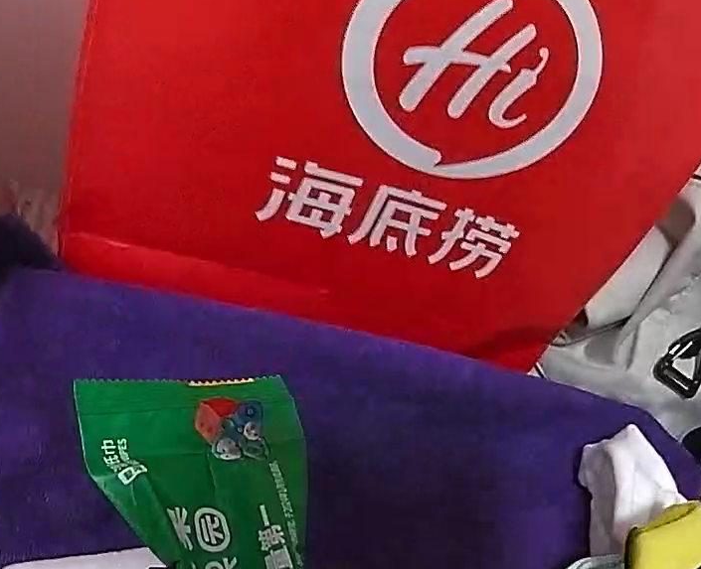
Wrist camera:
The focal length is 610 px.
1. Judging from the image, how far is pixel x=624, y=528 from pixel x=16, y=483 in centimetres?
23.7 cm
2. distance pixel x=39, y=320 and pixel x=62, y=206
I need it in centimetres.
4.2 cm
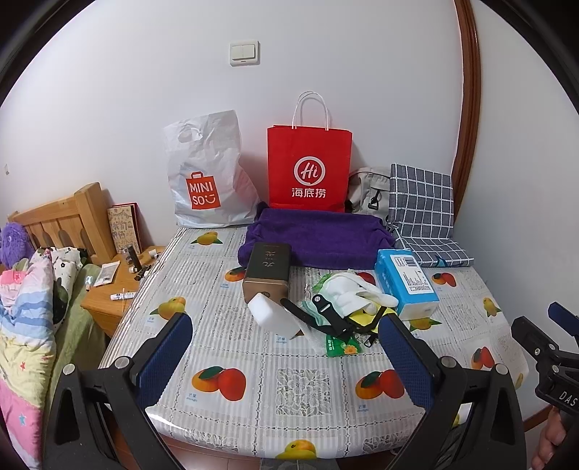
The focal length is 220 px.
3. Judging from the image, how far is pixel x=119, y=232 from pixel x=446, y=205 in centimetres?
123.7 cm
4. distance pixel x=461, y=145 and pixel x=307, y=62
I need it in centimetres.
62.5 cm
